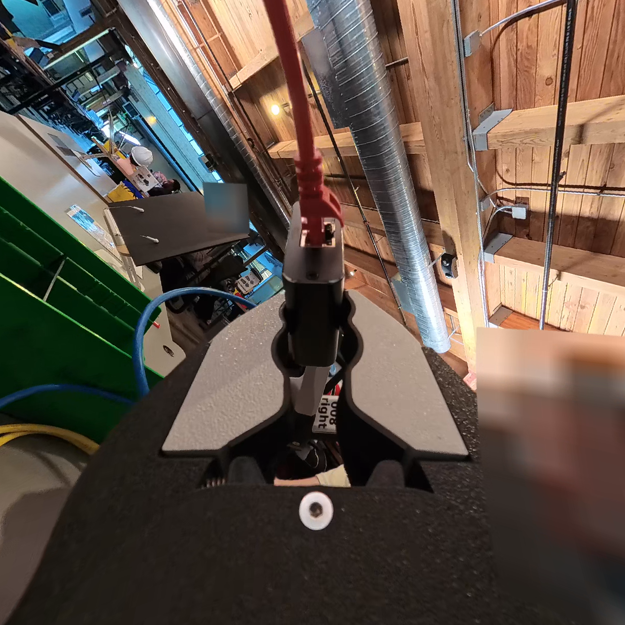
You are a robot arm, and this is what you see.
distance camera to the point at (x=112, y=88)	497 cm
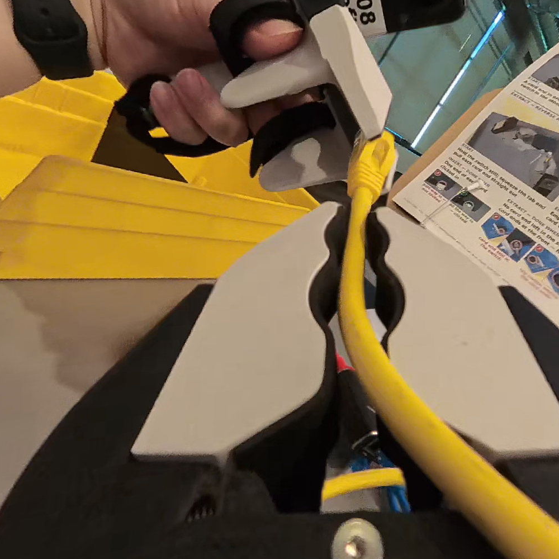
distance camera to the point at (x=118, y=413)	8 cm
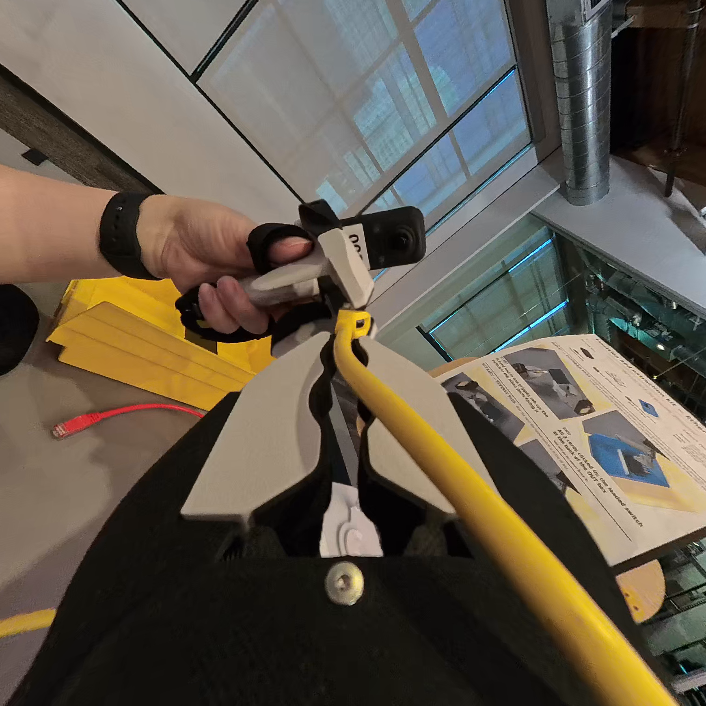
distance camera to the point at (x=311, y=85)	239 cm
